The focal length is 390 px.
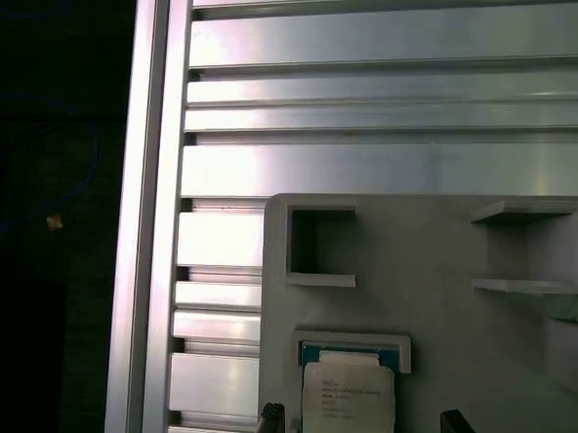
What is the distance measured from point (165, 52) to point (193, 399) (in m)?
0.203

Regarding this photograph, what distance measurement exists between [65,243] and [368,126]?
1107mm

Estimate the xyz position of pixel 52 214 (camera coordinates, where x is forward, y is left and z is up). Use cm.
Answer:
(109.3, 68.0, 0.7)

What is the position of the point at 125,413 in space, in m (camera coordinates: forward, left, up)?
(0.206, 0.089, -0.107)

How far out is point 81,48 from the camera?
114.5 centimetres

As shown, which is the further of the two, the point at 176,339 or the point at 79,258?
the point at 79,258

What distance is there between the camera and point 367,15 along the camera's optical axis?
0.220 metres

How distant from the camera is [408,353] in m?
0.183

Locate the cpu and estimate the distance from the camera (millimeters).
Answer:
(350,403), 180 millimeters

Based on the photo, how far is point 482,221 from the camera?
191 mm

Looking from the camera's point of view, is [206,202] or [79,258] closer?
[206,202]

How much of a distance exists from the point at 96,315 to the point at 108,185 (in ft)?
1.195

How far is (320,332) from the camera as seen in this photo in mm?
193

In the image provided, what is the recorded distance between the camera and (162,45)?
233 millimetres

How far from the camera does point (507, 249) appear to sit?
0.194 metres

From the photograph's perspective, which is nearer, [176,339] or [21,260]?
[176,339]

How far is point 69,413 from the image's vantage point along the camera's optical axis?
3.382ft

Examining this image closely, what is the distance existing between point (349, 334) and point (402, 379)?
36mm
